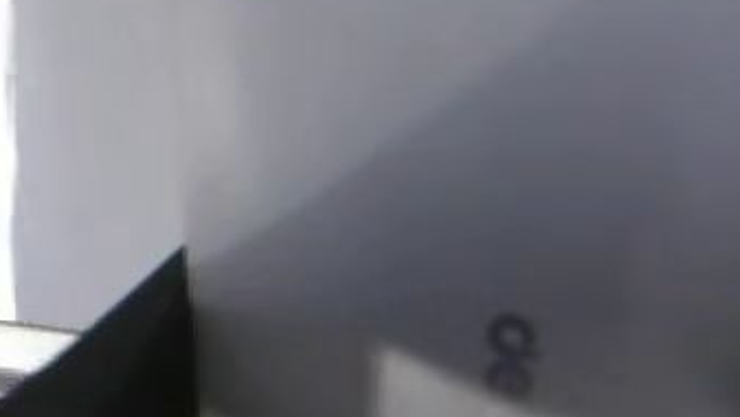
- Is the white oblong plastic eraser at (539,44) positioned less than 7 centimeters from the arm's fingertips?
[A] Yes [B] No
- [A]
